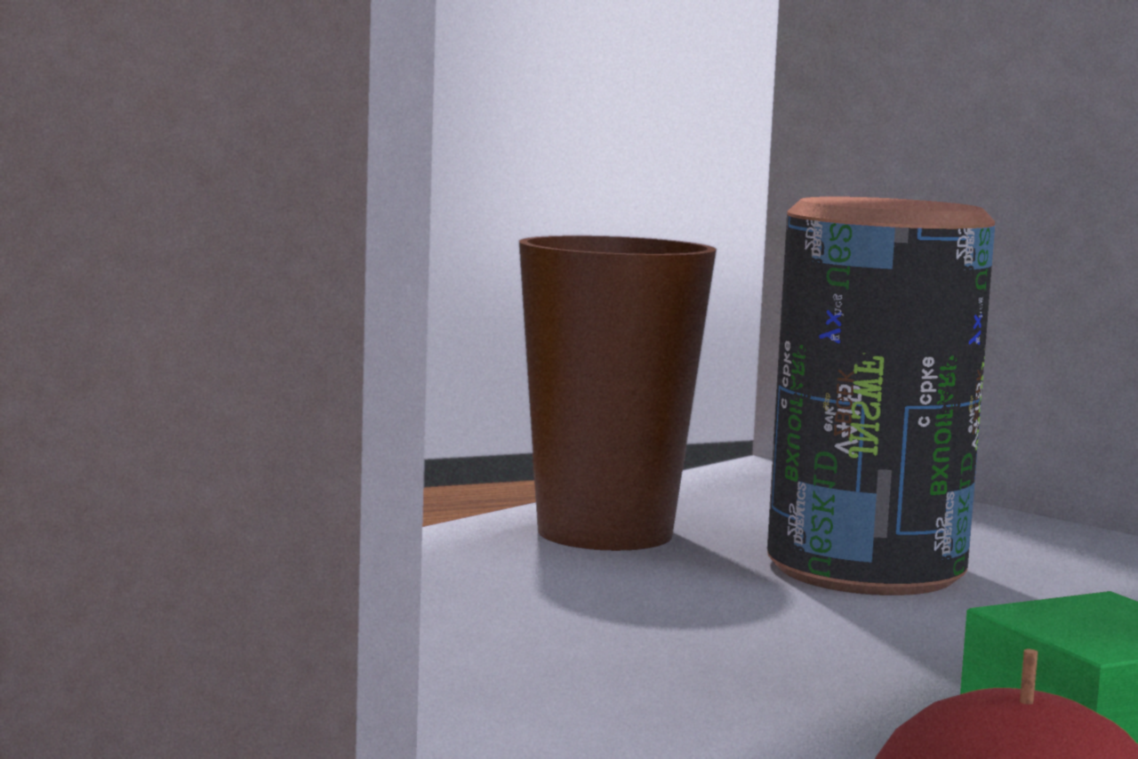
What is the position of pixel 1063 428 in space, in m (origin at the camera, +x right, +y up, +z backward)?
(0.187, -0.019, -0.668)

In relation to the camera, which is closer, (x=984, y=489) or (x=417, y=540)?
(x=417, y=540)

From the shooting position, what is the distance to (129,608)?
0.34 meters

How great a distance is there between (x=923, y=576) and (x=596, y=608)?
0.11 meters

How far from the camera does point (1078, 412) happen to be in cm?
66.3

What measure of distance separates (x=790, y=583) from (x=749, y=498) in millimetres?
118

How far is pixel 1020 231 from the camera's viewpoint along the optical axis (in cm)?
67.2

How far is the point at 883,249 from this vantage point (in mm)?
540

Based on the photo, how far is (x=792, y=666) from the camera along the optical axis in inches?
19.28

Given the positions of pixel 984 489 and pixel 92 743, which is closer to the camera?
pixel 92 743

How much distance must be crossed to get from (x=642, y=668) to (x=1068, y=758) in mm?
174

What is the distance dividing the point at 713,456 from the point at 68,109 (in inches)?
190.48

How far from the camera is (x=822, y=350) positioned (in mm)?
553

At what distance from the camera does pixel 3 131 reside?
1.147ft

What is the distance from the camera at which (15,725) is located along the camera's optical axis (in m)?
0.37

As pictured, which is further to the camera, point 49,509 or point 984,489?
point 984,489

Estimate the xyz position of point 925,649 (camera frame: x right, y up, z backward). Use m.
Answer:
(0.103, -0.078, -0.509)

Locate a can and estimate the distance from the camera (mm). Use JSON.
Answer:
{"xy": [879, 393], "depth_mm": 547}
